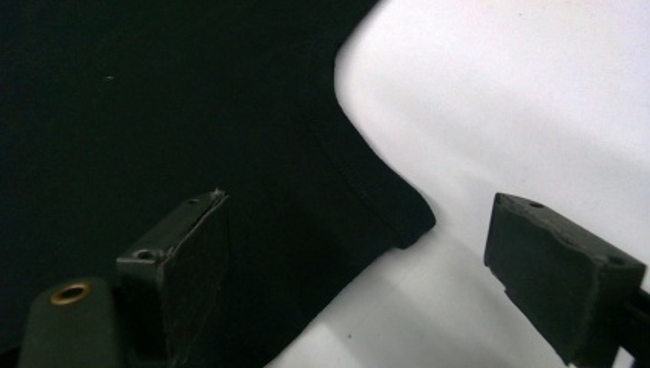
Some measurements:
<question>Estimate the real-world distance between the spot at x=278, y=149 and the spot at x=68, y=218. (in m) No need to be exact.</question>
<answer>It's about 0.10 m.</answer>
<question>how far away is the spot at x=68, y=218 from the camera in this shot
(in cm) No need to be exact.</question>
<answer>The depth is 14 cm.</answer>
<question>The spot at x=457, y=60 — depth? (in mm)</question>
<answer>Looks like 150 mm.</answer>
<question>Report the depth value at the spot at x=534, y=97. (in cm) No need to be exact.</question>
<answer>Estimated at 14 cm.</answer>
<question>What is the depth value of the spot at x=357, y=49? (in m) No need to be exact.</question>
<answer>The depth is 0.16 m.</answer>
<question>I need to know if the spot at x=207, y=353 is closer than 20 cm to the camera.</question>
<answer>Yes</answer>
